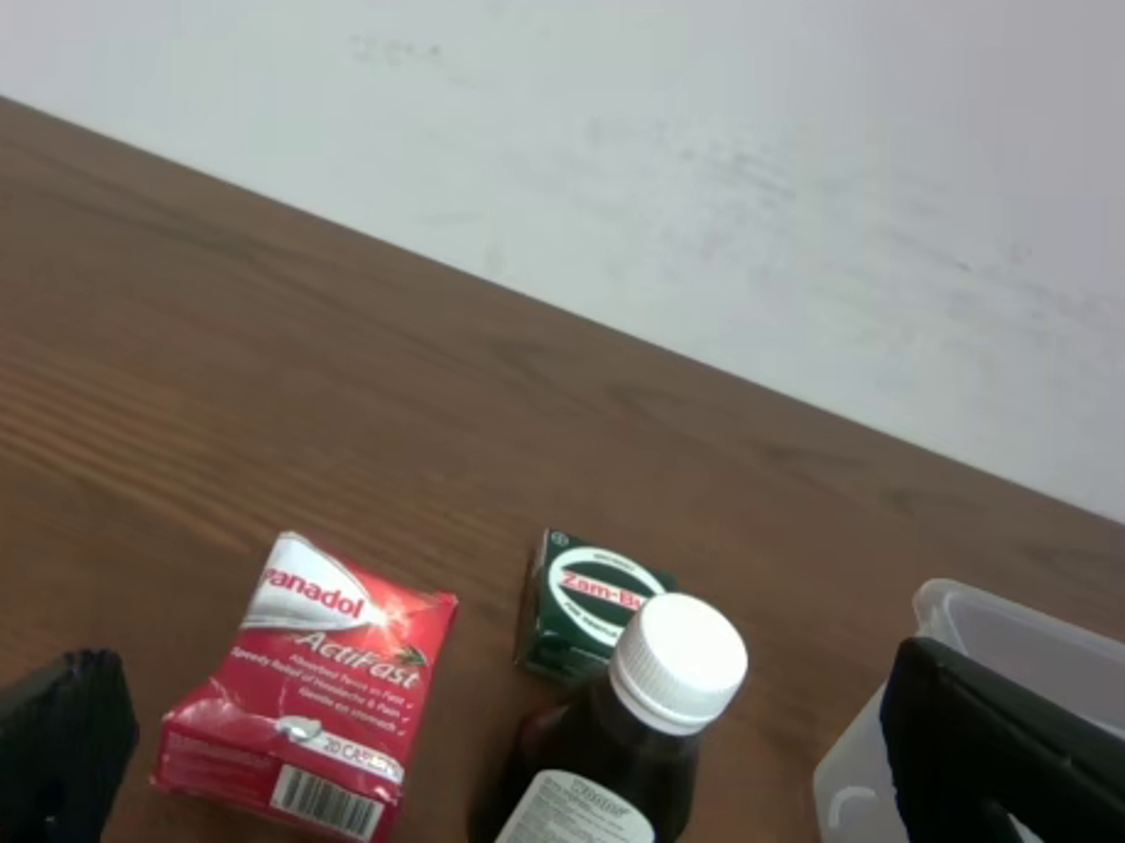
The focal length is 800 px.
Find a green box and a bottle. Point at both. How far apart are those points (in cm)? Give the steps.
Green box: pixel (589, 589), depth ≈ 33.2 cm
Bottle: pixel (594, 785), depth ≈ 20.7 cm
Gap across the image ≈ 2.7 cm
Depth gap = 33.2 - 20.7 = 12.5 cm
Straight-line distance = √(gap across the image² + depth gap²) = √(2.7² + 12.5²) = 12.8 cm
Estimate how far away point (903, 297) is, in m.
0.58
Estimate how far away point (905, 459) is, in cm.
60.8
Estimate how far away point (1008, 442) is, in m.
0.62
